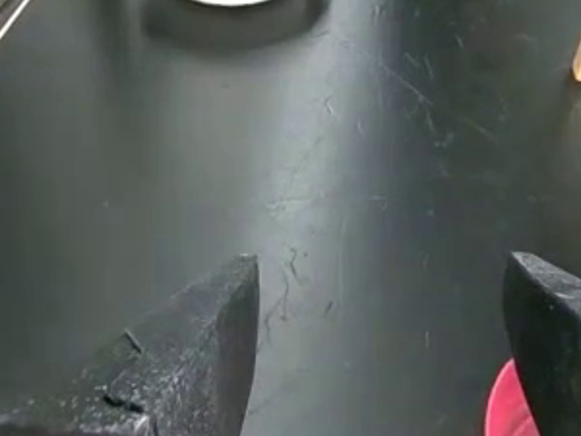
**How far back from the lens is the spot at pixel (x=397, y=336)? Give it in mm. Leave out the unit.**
341

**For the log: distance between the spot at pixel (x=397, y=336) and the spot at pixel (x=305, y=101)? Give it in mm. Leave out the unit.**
202

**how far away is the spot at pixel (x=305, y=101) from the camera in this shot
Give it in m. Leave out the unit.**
0.468

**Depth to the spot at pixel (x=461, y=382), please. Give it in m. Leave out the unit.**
0.323

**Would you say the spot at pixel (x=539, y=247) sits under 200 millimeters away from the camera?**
No

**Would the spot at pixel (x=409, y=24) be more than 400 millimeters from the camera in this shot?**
Yes

